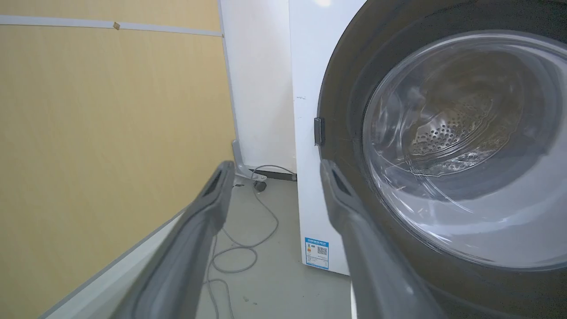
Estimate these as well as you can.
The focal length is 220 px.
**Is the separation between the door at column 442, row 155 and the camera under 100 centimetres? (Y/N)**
Y

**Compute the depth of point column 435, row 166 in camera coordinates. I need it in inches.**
Close to 18.2 inches.

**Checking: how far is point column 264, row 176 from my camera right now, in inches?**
Approximately 47.7 inches.

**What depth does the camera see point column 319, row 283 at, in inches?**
I'd say 25.4 inches.

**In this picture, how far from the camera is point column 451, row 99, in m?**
Close to 0.409 metres.

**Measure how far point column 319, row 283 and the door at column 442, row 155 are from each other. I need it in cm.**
The distance is about 49.2 centimetres.

